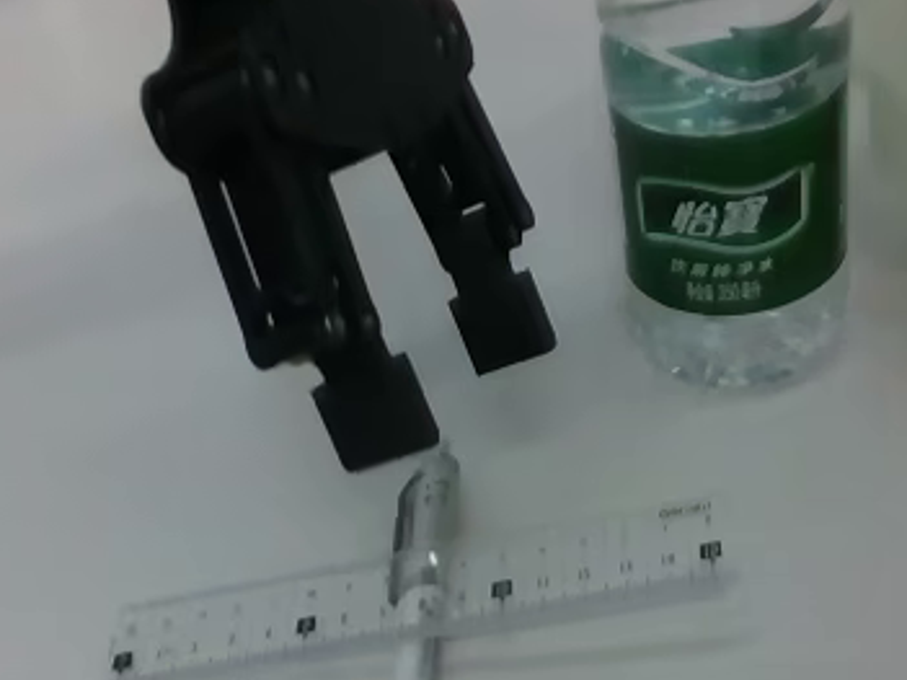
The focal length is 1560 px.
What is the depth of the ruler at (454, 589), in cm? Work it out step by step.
Actual size ~ 15.7 cm
Edge pixels: (109, 648), (720, 544)
Apparent size = sqrt((720 - 109)**2 + (648 - 544)**2) = 620 px
Distance = focal length * actual size / apparent size = 1560 * 15.7 / 620 = 39.5 cm
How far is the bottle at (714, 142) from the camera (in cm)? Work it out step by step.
Actual size ~ 5.6 cm
Edge pixels: (616, 142), (846, 142)
Apparent size = 846 - 616 = 230 px
Distance = focal length * actual size / apparent size = 1560 * 5.6 / 230 = 38.0 cm
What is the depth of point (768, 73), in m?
0.360
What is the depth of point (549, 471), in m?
0.418
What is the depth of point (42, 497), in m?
0.448
